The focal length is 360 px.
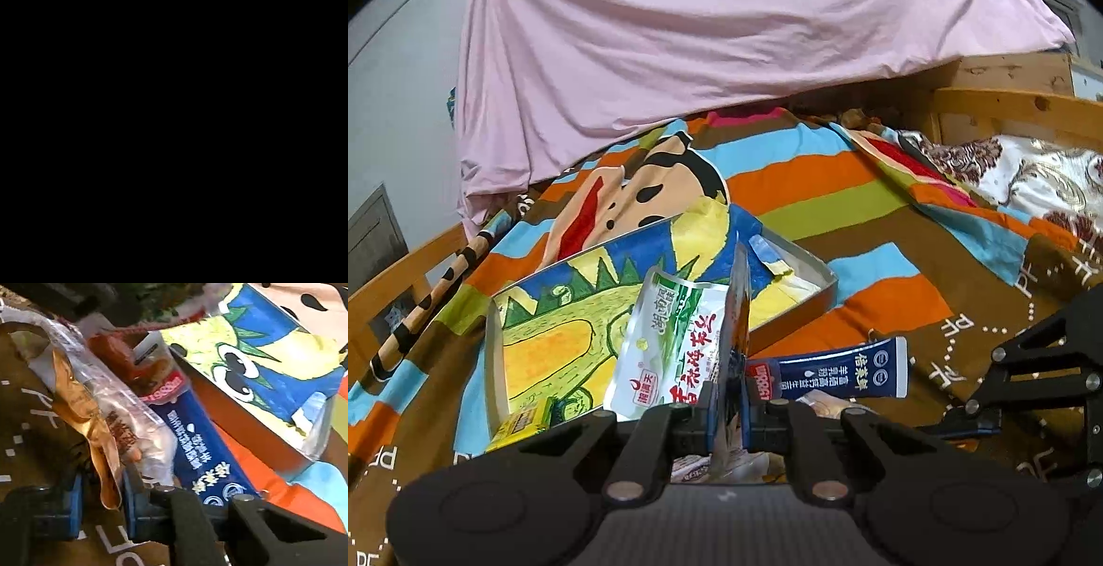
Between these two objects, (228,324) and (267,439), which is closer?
(267,439)

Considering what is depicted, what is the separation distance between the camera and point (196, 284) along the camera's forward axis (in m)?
0.186

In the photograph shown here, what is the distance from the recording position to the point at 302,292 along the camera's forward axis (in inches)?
20.93

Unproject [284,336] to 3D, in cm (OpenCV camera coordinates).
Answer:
(15.9, -11.9, 48.9)

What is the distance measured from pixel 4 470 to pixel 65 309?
0.085 m

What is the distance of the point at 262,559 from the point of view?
0.071m

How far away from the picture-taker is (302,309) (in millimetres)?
522

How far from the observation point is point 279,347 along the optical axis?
47.6 cm

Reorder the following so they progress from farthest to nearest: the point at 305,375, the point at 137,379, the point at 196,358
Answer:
the point at 305,375
the point at 196,358
the point at 137,379

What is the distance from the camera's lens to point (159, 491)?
10.5 cm

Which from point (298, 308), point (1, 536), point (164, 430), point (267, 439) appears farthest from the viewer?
point (298, 308)

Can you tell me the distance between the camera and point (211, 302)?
0.201m

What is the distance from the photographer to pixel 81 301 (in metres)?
0.115

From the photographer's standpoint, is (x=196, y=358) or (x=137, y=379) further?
(x=196, y=358)

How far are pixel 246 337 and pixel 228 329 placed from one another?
27 millimetres

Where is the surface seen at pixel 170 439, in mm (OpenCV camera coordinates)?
(-2, 9, 225)

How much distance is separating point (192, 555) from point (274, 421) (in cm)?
31.7

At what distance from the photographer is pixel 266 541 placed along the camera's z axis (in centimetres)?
7.4

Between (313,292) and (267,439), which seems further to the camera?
(313,292)

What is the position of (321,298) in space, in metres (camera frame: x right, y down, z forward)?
(0.247, -0.193, 0.535)

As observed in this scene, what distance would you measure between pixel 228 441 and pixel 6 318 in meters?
0.203

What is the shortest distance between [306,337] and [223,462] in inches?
13.07

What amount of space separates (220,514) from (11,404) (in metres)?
0.138
